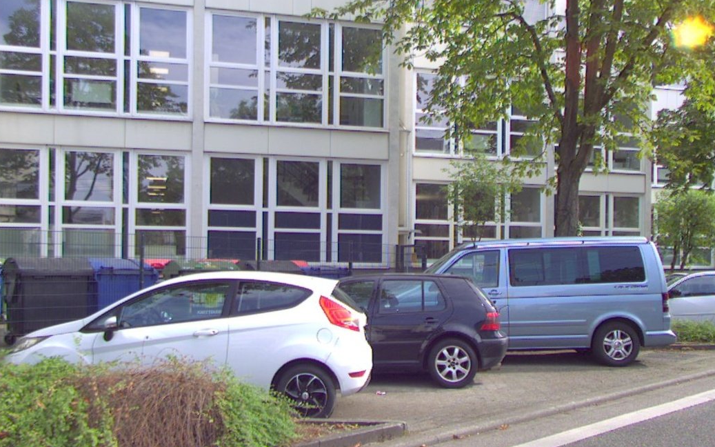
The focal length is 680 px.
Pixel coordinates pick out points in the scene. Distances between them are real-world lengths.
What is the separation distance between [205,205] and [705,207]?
21.9 m

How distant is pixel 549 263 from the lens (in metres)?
10.8

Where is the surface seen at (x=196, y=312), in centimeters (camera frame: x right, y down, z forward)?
(-159, 84, 660)

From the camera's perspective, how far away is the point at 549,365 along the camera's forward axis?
34.4 ft

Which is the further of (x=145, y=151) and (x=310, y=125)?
(x=310, y=125)

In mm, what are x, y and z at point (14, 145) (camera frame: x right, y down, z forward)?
(-8547, -1878, 16648)

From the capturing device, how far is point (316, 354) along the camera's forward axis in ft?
21.3

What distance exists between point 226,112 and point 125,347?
17.0 metres

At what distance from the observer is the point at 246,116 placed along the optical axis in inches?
805

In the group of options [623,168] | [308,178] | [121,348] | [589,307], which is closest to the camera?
[121,348]

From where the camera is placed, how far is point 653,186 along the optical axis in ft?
93.3

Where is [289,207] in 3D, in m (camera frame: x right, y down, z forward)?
(-1.88, -0.40, 18.60)

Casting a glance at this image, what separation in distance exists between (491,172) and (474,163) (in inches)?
24.5

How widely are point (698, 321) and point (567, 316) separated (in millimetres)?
4474

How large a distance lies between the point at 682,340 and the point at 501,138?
13031 millimetres

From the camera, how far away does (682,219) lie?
98.6ft

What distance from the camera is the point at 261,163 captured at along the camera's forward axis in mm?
20703

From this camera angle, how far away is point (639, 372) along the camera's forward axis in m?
9.70

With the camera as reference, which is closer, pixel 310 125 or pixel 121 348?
pixel 121 348

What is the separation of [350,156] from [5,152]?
32.2 ft

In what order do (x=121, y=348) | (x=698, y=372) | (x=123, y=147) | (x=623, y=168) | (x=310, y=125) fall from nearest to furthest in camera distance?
1. (x=121, y=348)
2. (x=698, y=372)
3. (x=123, y=147)
4. (x=310, y=125)
5. (x=623, y=168)

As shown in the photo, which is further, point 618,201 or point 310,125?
point 618,201

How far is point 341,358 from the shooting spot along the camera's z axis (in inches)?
257
